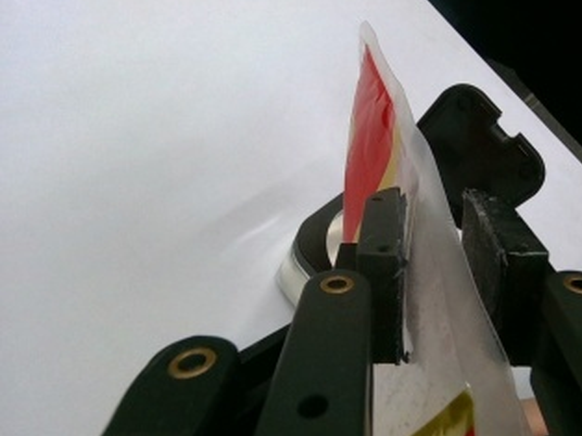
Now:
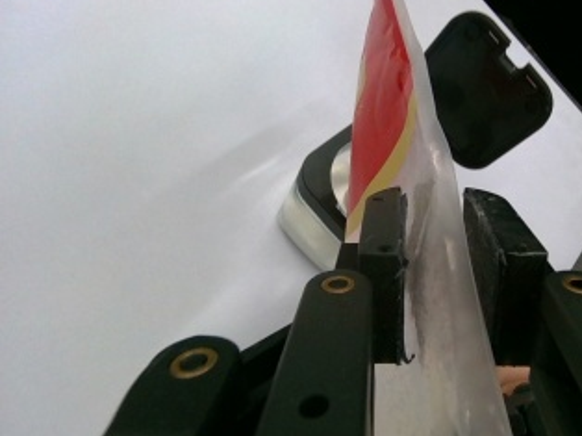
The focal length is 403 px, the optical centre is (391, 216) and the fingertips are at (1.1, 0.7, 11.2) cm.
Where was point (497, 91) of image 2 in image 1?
[491, 158]
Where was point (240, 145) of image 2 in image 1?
[240, 205]
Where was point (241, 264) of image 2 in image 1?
[239, 324]
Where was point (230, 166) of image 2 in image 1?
[231, 226]
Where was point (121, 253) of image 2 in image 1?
[118, 314]
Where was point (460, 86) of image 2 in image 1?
[455, 150]
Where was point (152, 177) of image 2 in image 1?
[154, 237]
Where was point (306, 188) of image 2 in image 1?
[302, 252]
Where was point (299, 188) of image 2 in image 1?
[295, 251]
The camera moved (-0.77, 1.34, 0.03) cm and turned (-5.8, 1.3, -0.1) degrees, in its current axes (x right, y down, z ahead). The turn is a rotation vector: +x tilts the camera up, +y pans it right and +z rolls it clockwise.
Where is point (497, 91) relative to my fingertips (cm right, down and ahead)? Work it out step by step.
Match in image 1: (491, 158)
Lens distortion: small
Corrected for the turn = (491, 158) rotated by (5.8, -1.3, 0.1) degrees = (483, 116)
Disparity in y = 116 − 91 = 25 px
Pixels from centre = 116 − 216 = -100 px
Depth = (focal length × move down − pixels from centre × move ahead) ÷ disparity = (403 × 1.34 − (-100) × 0.03) ÷ 25 = (540.02 − (-3)) ÷ 25 = 543.02 ÷ 25 = 21.7 cm
Right of the camera = (x − centre x) × depth ÷ focal length = (497 − 391) × 21.7 ÷ 403 = 5.7 cm
Down from the camera = (y − centre y) × depth ÷ focal length = (91 − 216) × 21.7 ÷ 403 = -6.7 cm
From the fingertips = (right, down, depth) − fingertips = (5.7, -6.7, 21.7) − (1.1, 0.7, 11.2) = (4.6, -7.4, 10.5) cm
Between the fingers? no
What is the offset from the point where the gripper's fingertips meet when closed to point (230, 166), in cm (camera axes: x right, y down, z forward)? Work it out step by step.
Match in image 1: (231, 226)
Lens distortion: small
Corrected for the turn = (231, 226) rotated by (5.8, -1.3, 0.1) degrees = (220, 185)
Disparity in y = 185 − 166 = 19 px
Pixels from centre = 185 − 216 = -31 px
Depth = (focal length × move down − pixels from centre × move ahead) ÷ disparity = (403 × 1.34 − (-31) × 0.03) ÷ 19 = (540.02 − (-0.93)) ÷ 19 = 540.95 ÷ 19 = 28.5 cm
Right of the camera = (x − centre x) × depth ÷ focal length = (230 − 391) × 28.5 ÷ 403 = -11.4 cm
Down from the camera = (y − centre y) × depth ÷ focal length = (166 − 216) × 28.5 ÷ 403 = -3.5 cm
From the fingertips = (right, down, depth) − fingertips = (-11.4, -3.5, 28.5) − (1.1, 0.7, 11.2) = (-12.5, -4.2, 17.3) cm
Between the fingers? no
